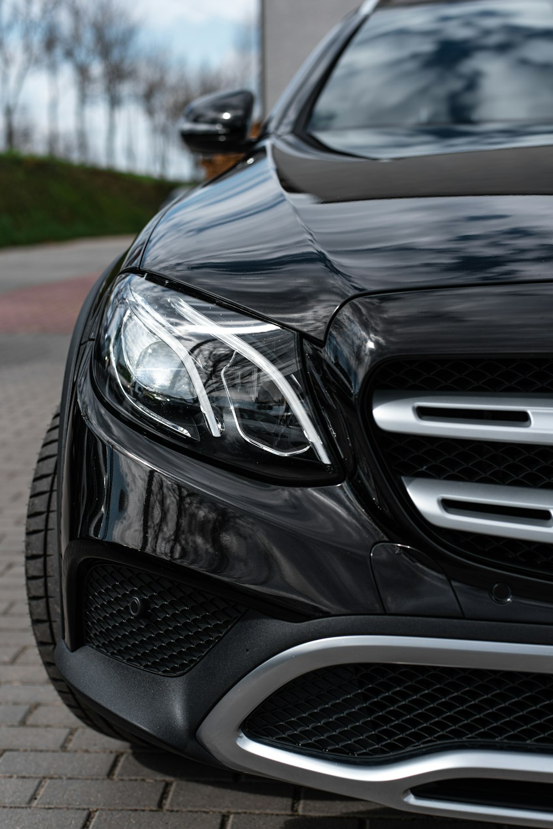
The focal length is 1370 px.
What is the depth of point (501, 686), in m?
1.96
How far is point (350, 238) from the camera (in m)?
2.16
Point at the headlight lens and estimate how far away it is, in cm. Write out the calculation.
Position in the image: (206, 377)
Edge pixels: (105, 312), (329, 457)
Size in pixels = sqrt((329 - 105)^2 + (457 - 312)^2) = 267 px
Actual size ≈ 39.7 cm
Distance from the camera = focal length * actual size / size in pixels = 1370 * 39.7 / 267 = 203.7 cm
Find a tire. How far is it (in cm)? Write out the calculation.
Position in the image: (50, 578)
Edge pixels: (55, 414), (87, 725)
Size in pixels = sqrt((87 - 55)^2 + (725 - 414)^2) = 313 px
Actual size ≈ 55.6 cm
Distance from the camera = focal length * actual size / size in pixels = 1370 * 55.6 / 313 = 243.4 cm
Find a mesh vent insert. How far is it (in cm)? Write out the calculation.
Position in the image: (161, 622)
Edge pixels: (83, 604), (223, 634)
Size in pixels = sqrt((223 - 83)^2 + (634 - 604)^2) = 143 px
Actual size ≈ 21.5 cm
Distance from the camera = focal length * actual size / size in pixels = 1370 * 21.5 / 143 = 206.0 cm
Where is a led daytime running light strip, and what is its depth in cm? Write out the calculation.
Position in the image: (241, 351)
Edge pixels: (129, 288), (329, 459)
Size in pixels = sqrt((329 - 129)^2 + (459 - 288)^2) = 263 px
Actual size ≈ 39.1 cm
Distance from the camera = focal length * actual size / size in pixels = 1370 * 39.1 / 263 = 203.7 cm
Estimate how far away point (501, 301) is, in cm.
196.1
